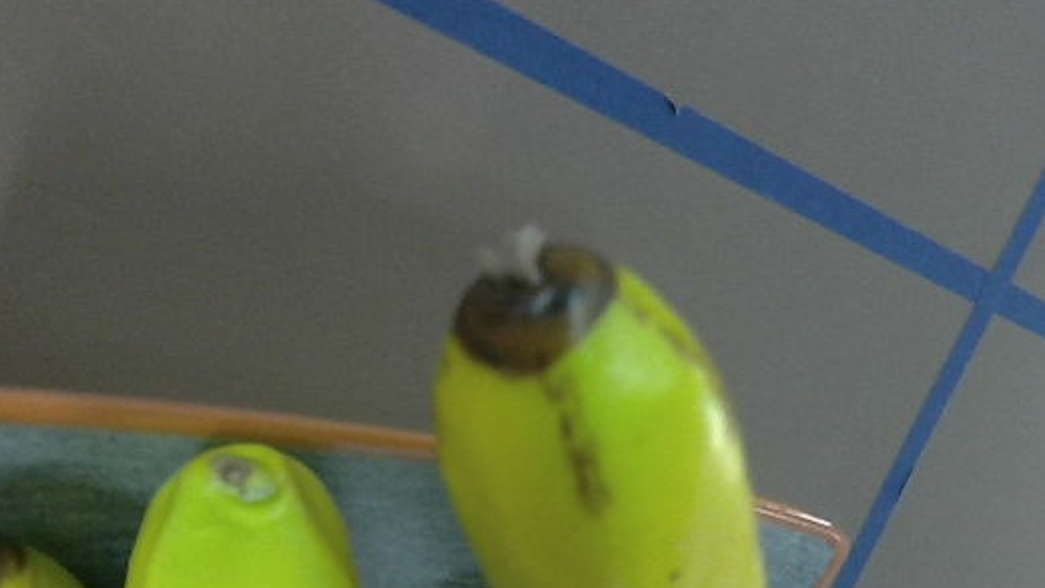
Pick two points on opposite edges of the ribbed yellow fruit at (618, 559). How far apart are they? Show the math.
Actual span ≈ 3.6 cm
Edge pixels: (486, 578), (757, 541)
Span in pixels = √((757 - 486)² + (578 - 541)²) = 274 px
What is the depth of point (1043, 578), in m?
0.359
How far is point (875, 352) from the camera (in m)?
0.272
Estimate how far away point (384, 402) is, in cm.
21.0
